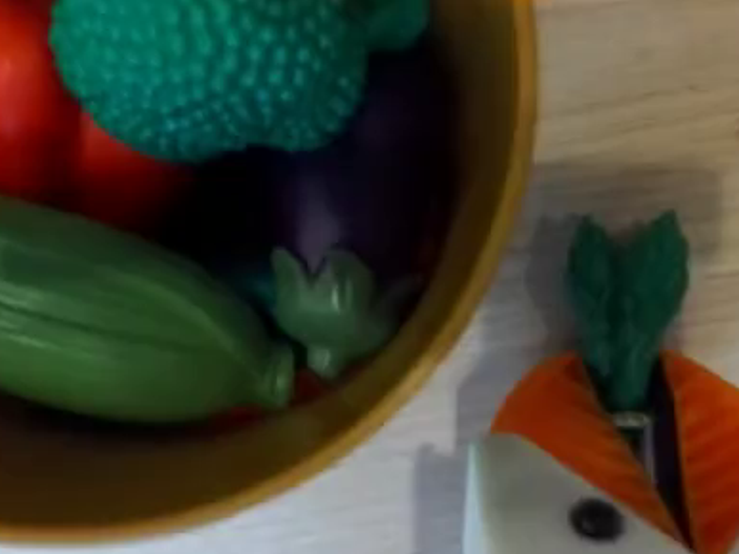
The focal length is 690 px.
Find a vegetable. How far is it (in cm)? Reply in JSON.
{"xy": [12, 297], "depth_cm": 12.2}
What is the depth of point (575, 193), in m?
0.20
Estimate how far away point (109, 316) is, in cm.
12.5
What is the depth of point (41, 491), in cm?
11.3
